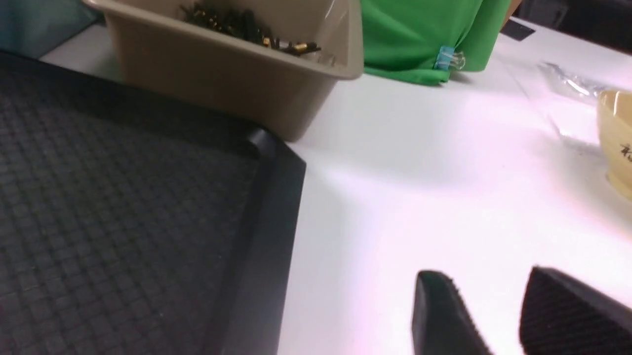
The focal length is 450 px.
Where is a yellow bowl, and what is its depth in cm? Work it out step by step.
Location: (615, 100)
Edge pixels: (614, 90), (614, 187)
Size in the image = 187 - 90 = 97 px
Physical size ≈ 12.6 cm
Distance from the camera = focal length * physical size / size in the image = 450 * 12.6 / 97 = 58.5 cm
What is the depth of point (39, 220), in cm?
27.8
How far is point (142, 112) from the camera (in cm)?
39.2
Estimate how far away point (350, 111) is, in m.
0.531
